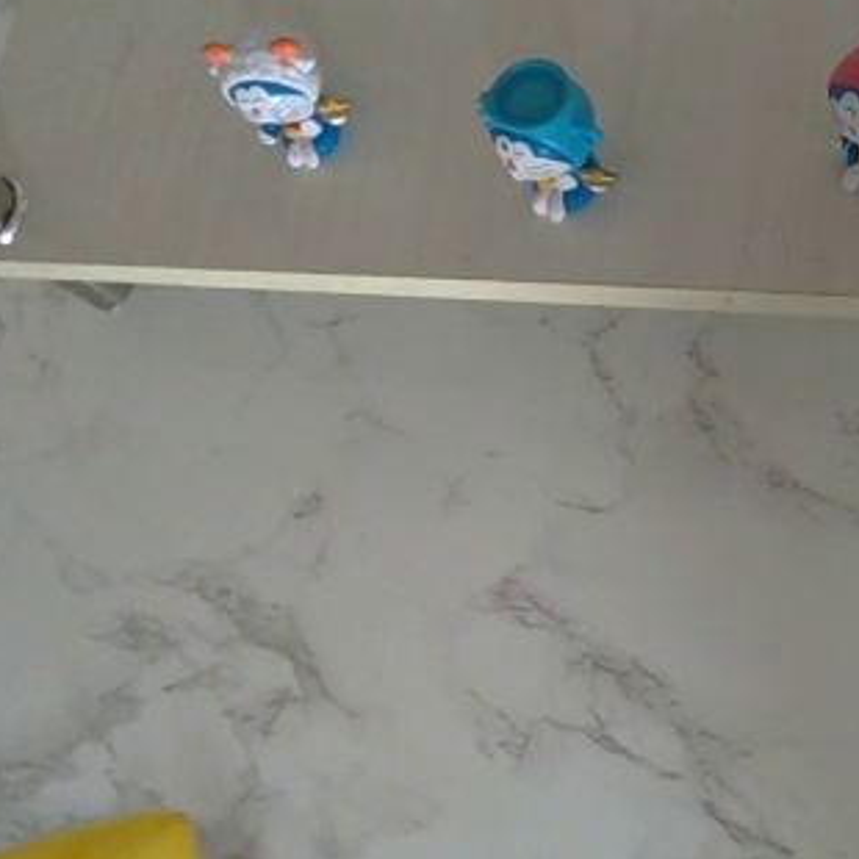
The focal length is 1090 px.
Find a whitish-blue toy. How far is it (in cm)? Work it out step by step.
Location: (270, 98)
Opposite edges: (239, 44), (335, 148)
Apparent size = sqrt((335 - 239)**2 + (148 - 44)**2) = 142 px
Actual size ~ 4.5 cm
Distance = focal length * actual size / apparent size = 1090 * 4.5 / 142 = 34.5 cm
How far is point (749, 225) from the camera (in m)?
0.303
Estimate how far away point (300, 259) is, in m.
0.348
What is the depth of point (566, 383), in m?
0.380
